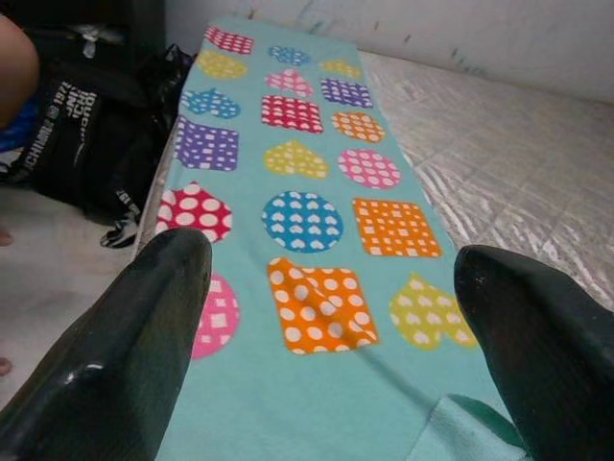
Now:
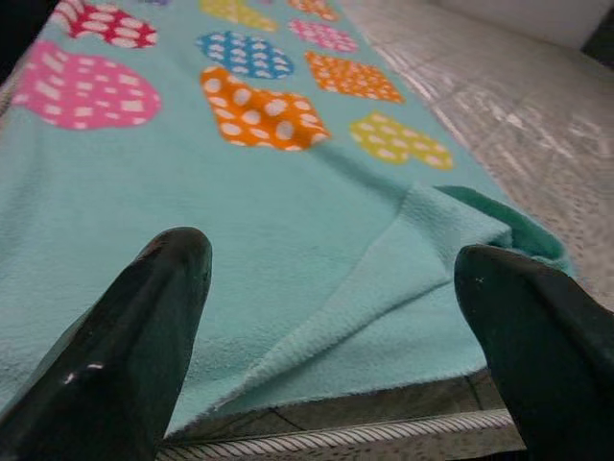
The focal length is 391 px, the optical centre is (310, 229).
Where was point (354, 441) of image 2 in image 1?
out of view
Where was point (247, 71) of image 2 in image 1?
[303, 245]
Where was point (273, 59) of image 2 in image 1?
[325, 219]
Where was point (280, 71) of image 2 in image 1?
[331, 236]
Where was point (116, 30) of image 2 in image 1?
[200, 219]
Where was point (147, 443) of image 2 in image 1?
on the gripper
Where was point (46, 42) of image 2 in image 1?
hidden
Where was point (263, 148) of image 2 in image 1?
[318, 353]
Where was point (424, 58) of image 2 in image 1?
[464, 173]
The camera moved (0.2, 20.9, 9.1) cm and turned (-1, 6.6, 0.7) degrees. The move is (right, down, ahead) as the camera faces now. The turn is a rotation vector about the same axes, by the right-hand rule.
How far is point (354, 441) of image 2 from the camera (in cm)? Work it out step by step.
Match in image 1: out of view, so can't triangulate
Depth ≈ 26.6 cm
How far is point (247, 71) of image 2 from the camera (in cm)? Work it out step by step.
Match in image 1: (303, 245)
Lens distortion: small
With the camera's turn undone = (303, 245) rotated by (1, -6.6, -0.7) degrees = (258, 239)
Shift in y = 239 − 71 = 168 px
Pixels from centre = 239 − 229 = 10 px
Depth = (focal length × move down − pixels from centre × move ahead) / shift = (391 × 20.9 − 10 × 9.1) / 168 = (8171.9 − 91) / 168 = 8080.9 / 168 = 48.1 cm
